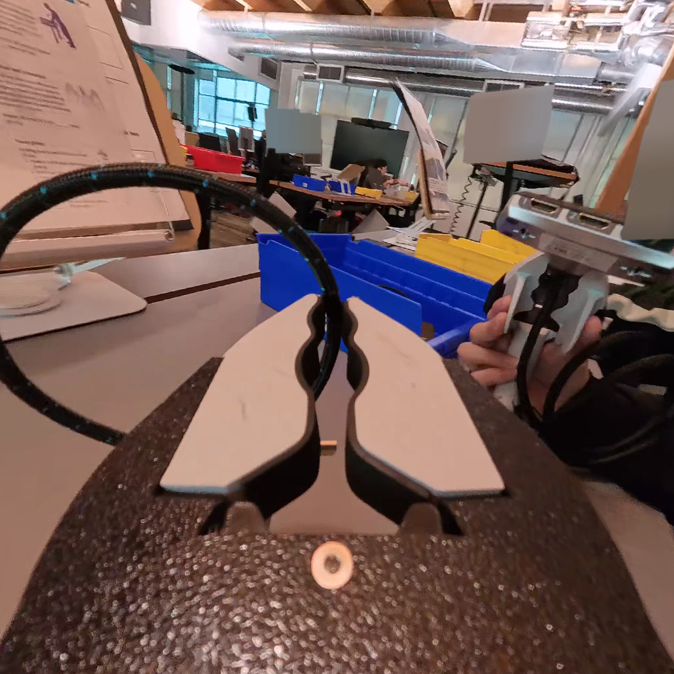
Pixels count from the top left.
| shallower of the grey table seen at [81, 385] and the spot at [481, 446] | The spot at [481, 446]. |
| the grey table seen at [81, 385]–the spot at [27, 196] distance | 26 cm. |
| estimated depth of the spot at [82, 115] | 33 cm. |
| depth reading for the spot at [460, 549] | 5 cm. |
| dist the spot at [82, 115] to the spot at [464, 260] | 75 cm. |
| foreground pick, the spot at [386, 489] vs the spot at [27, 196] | The spot at [386, 489]. |
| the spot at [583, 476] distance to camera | 31 cm. |
